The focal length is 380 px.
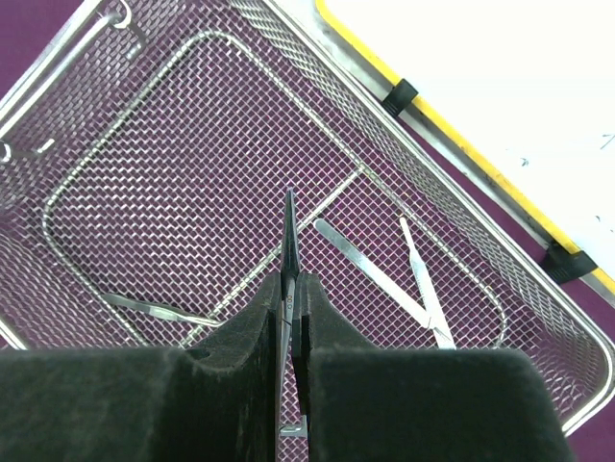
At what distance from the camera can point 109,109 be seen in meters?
0.272

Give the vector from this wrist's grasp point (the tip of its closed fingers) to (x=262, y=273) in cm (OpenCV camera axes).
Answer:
(-2.7, 1.1, 12.5)

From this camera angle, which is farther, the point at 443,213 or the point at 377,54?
the point at 443,213

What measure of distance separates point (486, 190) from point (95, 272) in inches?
11.40

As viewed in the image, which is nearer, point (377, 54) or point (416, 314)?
point (377, 54)

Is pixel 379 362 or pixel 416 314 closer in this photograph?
pixel 379 362

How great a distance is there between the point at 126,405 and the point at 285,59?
0.267 m

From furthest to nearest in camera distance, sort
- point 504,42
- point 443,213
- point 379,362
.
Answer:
point 443,213
point 504,42
point 379,362

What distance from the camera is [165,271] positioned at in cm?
28.2

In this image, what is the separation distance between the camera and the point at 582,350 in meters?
0.211

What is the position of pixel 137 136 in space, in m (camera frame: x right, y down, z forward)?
(-0.127, -0.071, 0.278)

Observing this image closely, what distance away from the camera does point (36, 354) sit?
34mm

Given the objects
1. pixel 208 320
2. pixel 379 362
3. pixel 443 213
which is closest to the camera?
pixel 379 362

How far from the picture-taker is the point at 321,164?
26.6 cm

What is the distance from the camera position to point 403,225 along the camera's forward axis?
25.3 centimetres

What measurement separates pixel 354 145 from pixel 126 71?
0.166m

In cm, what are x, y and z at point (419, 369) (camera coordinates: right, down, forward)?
(1.0, 1.2, 3.3)

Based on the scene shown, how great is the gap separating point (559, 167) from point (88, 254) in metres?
0.325

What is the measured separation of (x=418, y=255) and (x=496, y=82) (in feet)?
0.374

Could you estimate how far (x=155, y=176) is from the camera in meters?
0.279

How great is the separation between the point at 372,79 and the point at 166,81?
147 millimetres

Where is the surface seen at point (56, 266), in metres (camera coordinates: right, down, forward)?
(-0.196, 0.026, 0.290)

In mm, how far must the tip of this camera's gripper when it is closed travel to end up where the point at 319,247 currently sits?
121

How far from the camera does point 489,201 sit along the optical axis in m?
0.251

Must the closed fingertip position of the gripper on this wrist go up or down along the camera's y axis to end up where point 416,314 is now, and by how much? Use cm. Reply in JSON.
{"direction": "down", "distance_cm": 3.8}

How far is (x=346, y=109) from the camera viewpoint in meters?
0.245

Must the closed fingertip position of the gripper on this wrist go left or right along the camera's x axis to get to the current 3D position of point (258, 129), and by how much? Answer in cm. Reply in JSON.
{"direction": "left", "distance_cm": 3.0}
